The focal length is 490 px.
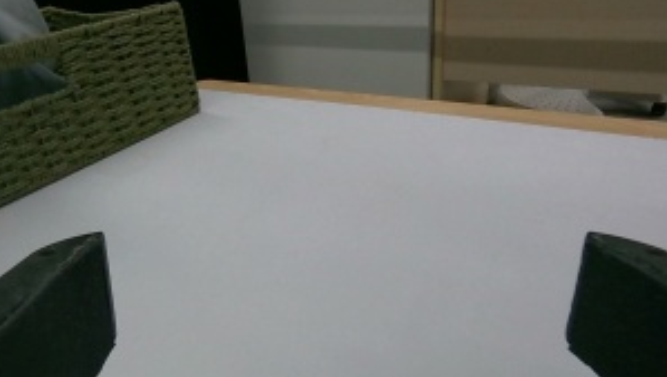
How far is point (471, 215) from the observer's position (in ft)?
1.053

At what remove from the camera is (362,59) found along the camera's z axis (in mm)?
1673

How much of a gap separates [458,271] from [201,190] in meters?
0.210

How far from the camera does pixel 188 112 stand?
0.538 metres

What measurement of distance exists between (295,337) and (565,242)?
0.553 ft

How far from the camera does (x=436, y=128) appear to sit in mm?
457

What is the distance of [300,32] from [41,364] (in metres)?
1.761

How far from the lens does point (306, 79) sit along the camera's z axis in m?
1.796

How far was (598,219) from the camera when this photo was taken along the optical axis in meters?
0.308

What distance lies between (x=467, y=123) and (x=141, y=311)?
0.327m

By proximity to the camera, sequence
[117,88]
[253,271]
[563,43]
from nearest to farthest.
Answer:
[253,271] < [117,88] < [563,43]

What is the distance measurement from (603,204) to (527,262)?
0.086 meters

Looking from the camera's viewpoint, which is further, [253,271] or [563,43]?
[563,43]

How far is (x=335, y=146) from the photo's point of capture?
1.438ft

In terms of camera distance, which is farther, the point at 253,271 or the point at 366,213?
the point at 366,213

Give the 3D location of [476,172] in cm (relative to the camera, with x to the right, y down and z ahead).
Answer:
(10.6, -1.1, 37.2)

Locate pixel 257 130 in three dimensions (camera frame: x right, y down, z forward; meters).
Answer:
(-0.077, -0.058, 0.488)

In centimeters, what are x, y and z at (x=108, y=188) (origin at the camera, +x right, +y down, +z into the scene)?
(-19.1, 0.0, 39.7)

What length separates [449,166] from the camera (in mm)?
385

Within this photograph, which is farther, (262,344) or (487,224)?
(487,224)

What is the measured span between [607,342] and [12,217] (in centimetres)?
41.0

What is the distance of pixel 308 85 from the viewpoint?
180.6 centimetres

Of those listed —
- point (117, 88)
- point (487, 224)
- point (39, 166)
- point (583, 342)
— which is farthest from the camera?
point (117, 88)
